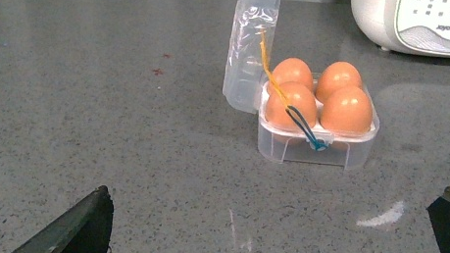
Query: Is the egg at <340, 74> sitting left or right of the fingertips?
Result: right
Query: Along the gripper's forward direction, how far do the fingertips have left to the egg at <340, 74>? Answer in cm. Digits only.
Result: 24.4
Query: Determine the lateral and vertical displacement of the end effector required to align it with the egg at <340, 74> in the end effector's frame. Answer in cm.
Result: right: 8.4, then down: 7.0
